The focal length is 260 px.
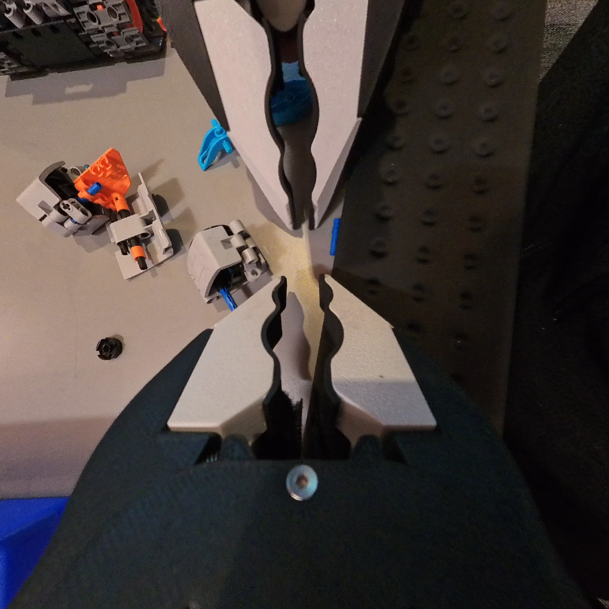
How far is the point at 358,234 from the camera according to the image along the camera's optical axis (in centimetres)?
14.9

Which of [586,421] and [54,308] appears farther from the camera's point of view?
[54,308]

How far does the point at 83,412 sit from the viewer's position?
0.180 metres

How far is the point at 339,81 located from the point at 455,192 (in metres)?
0.083

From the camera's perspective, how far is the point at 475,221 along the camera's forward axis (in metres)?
0.139

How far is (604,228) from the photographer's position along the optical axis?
119 millimetres

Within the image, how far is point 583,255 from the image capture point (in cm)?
12.6

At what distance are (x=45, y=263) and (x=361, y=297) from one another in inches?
9.54

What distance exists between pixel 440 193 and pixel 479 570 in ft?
0.506

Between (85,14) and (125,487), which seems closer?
(125,487)

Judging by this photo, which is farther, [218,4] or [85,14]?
[85,14]

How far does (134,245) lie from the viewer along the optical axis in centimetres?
17.6

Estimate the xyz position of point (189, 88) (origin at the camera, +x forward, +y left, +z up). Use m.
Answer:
(0.200, 0.090, 0.169)

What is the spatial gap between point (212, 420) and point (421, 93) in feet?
0.653

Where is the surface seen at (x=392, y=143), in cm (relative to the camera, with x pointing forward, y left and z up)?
(15.0, -5.2, 9.5)

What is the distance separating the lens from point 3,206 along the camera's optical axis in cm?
21.2

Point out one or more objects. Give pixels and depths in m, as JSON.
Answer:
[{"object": "worktop", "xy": [66, 313], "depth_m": 0.192}]

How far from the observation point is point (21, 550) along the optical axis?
128 mm
